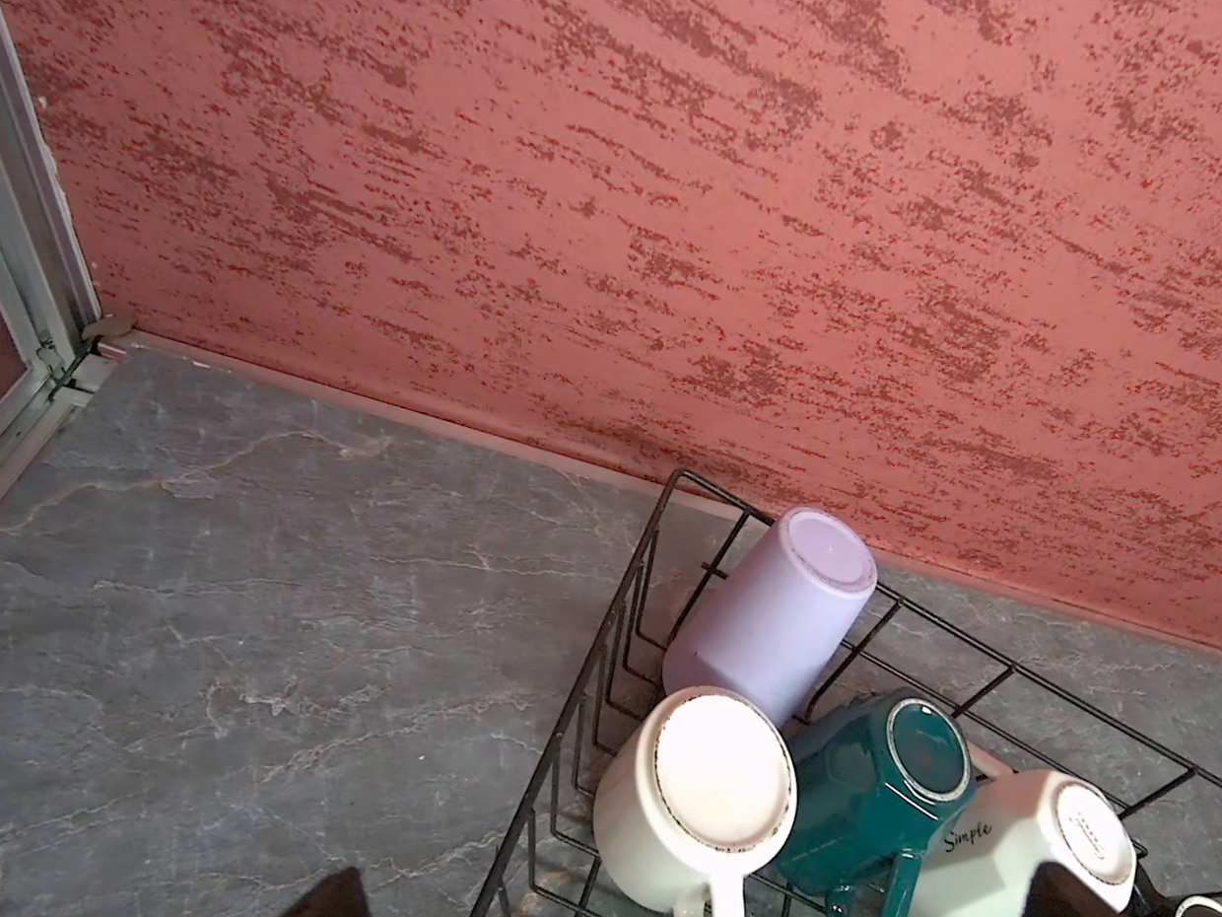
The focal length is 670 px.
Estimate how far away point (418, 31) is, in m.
0.322
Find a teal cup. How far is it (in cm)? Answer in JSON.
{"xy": [882, 761], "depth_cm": 31.1}
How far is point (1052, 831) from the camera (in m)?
0.326
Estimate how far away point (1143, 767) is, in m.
0.585
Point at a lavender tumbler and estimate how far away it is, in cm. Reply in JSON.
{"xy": [764, 630], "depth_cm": 34.3}
